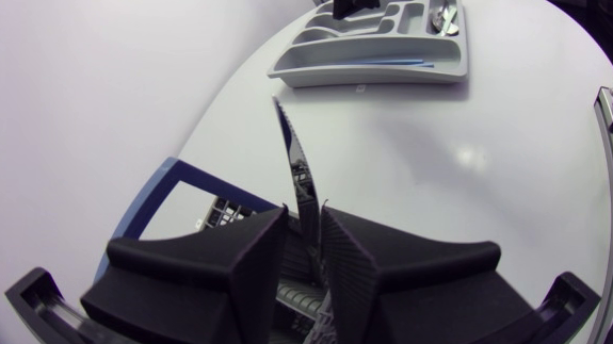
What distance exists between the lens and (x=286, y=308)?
0.225m

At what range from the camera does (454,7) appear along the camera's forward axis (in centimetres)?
33.3

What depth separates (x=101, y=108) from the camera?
43.2cm

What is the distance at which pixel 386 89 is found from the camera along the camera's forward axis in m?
0.345

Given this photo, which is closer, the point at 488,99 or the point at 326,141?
the point at 488,99

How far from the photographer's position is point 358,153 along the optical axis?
31.7 cm

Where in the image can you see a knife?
(291,157)

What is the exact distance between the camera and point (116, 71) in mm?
442

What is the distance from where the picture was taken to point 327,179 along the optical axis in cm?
32.2

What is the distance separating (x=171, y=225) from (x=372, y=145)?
1.461ft

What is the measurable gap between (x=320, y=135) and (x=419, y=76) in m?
0.174

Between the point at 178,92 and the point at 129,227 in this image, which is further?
the point at 178,92

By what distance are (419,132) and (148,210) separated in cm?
29.5

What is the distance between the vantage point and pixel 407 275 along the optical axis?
4.0cm

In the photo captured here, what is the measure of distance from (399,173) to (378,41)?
0.759ft

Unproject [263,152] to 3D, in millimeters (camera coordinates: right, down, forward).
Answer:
(-75, -33, 420)

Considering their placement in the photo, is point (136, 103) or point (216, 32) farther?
point (216, 32)

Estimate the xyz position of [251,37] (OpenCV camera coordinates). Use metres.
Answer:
(-0.201, -0.480, 0.758)
